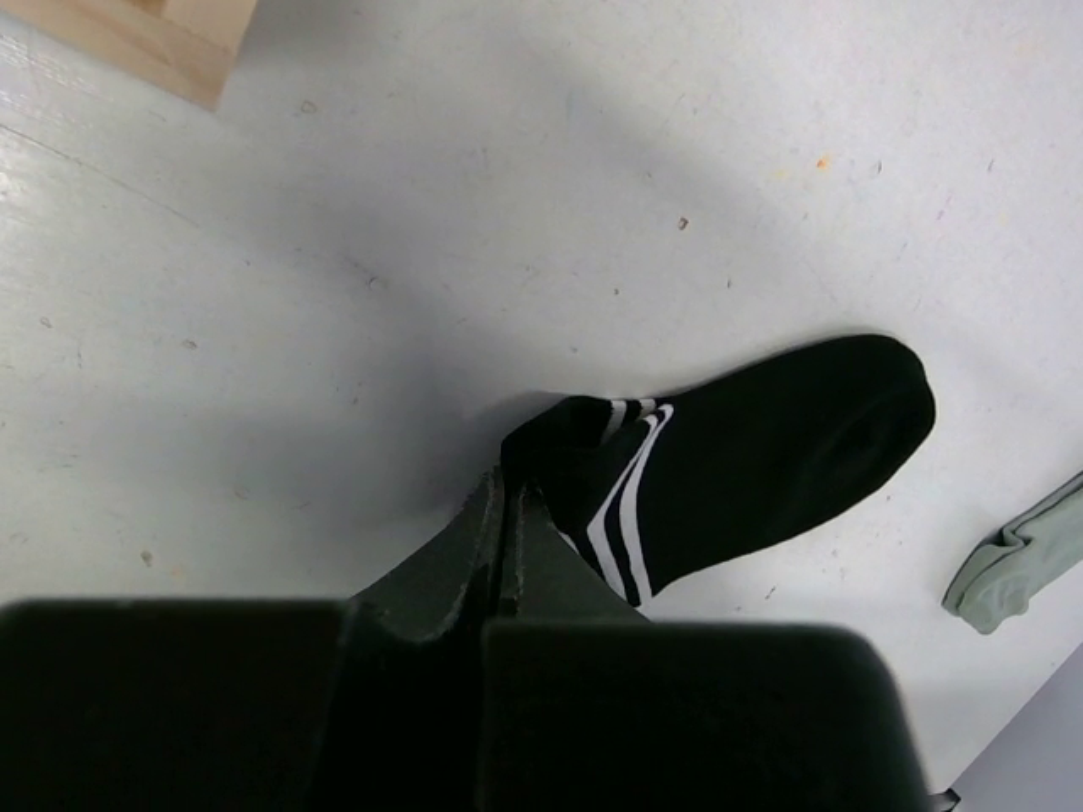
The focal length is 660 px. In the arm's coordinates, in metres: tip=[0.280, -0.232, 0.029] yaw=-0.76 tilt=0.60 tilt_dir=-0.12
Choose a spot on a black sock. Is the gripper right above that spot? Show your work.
Black sock: at (664, 489)
Going straight down, the gripper lands at: (476, 444)
Gap right in the picture ~ 0.056 m
Gap up in the picture ~ -0.030 m
Picture right, in the arm's axes = (cos(yaw), sin(yaw)) = (cos(-0.76), sin(-0.76)) = (0.725, -0.689)
Picture up, in the arm's axes = (-sin(yaw), cos(yaw)) = (0.689, 0.725)
Move = gap right * picture right + gap up * picture up = 0.056 * (0.725, -0.689) + (-0.030) * (0.689, 0.725) = (0.020, -0.060) m
Target = tip + move = (0.280, -0.232) + (0.020, -0.060) = (0.300, -0.292) m
Distance to move = sqrt(0.020**2 + (-0.060)**2) = 0.063 m
Lined up (within 0.02 m)? 0.063 >= 0.02, so no
